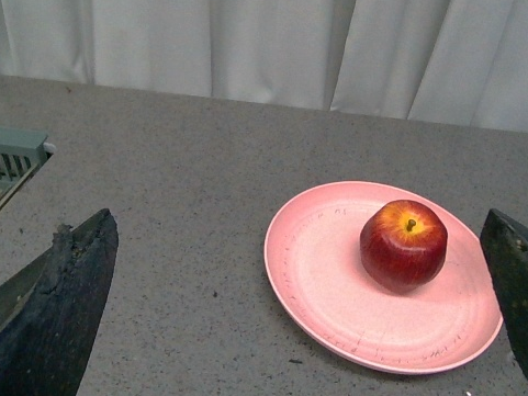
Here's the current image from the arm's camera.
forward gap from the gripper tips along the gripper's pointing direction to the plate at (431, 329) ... 6.9 in.
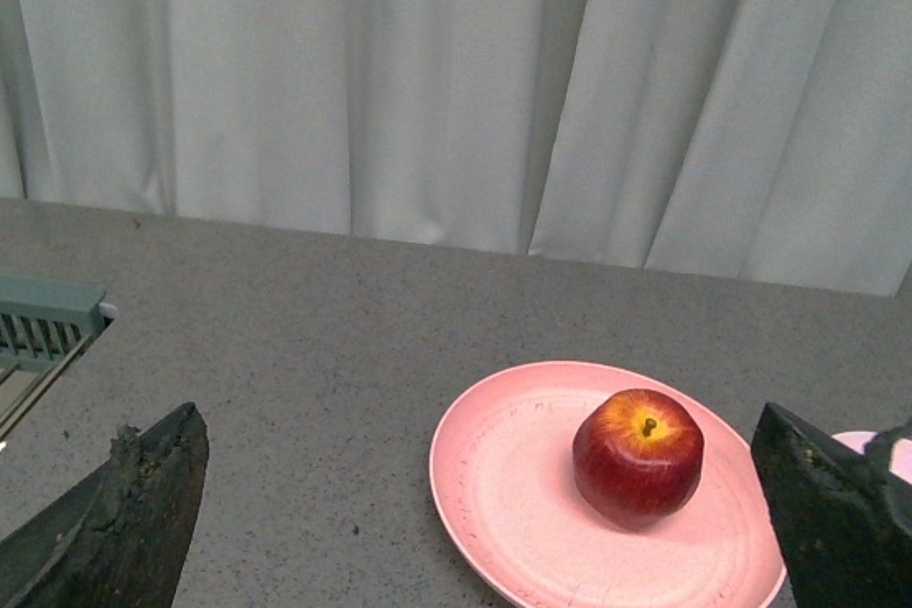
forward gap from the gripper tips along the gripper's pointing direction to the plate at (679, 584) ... 6.9 in.
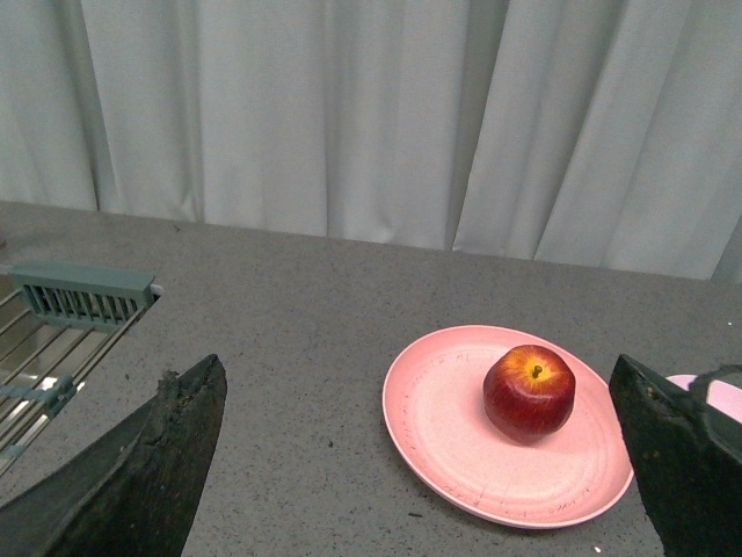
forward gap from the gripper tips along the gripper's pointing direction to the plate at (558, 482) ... 6.9 in.
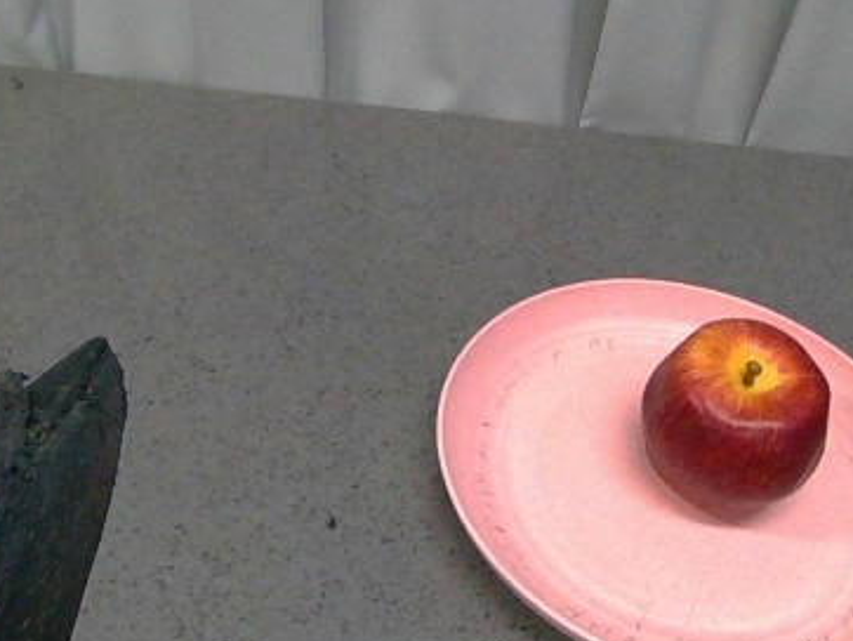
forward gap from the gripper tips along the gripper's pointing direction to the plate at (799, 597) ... 6.9 in.
